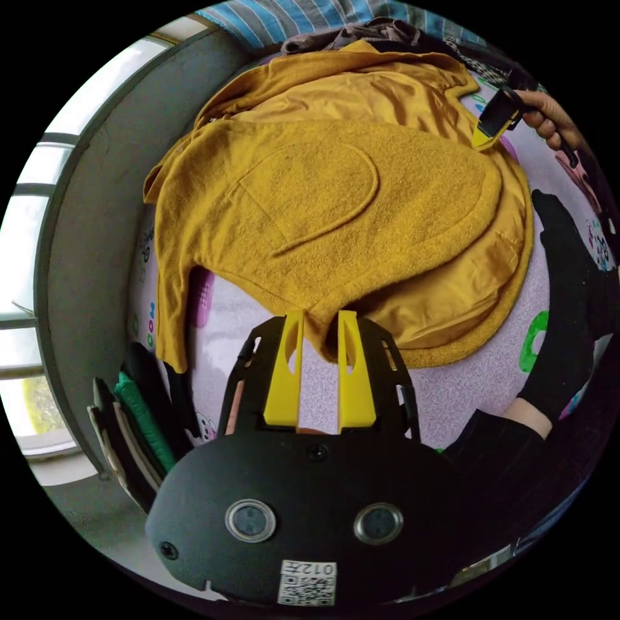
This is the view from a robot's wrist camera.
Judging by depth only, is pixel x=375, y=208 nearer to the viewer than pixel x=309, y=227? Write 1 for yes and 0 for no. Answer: 1
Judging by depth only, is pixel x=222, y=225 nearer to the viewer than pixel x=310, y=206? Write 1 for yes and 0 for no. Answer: 0
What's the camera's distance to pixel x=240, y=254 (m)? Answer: about 0.23m
